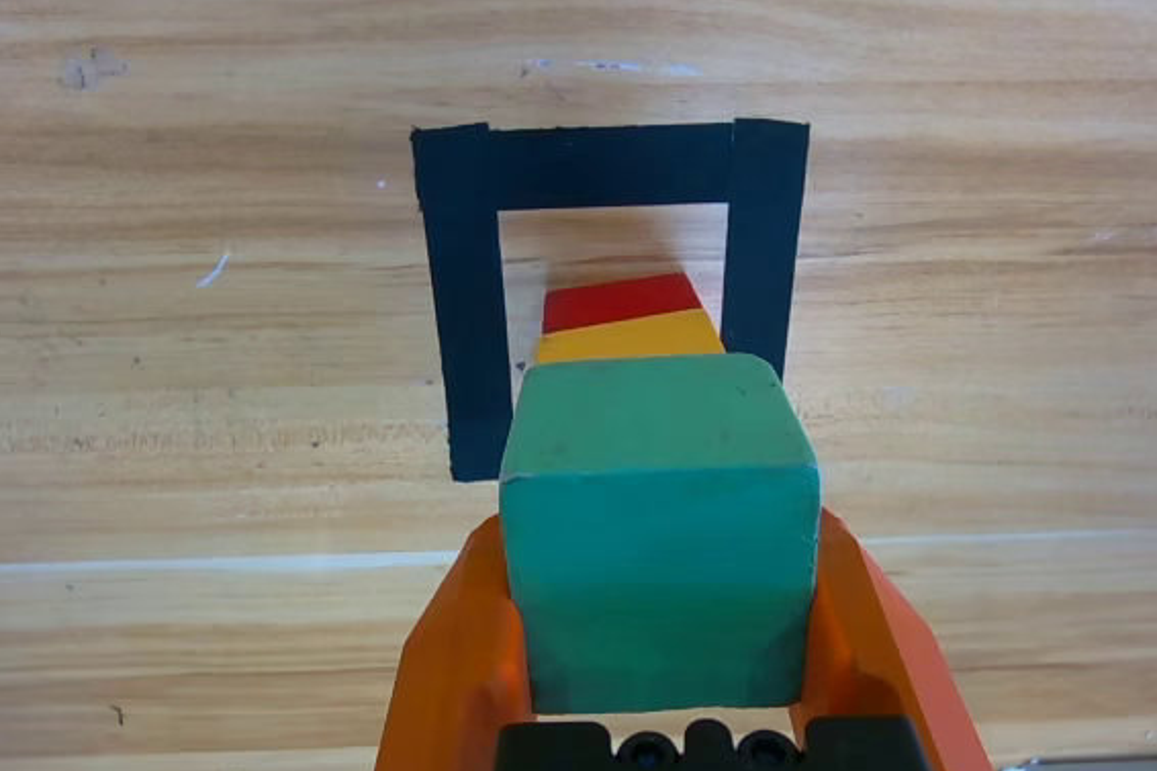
The depth of the green cube is 10.8 cm.
The green cube measures 4.2 cm across.
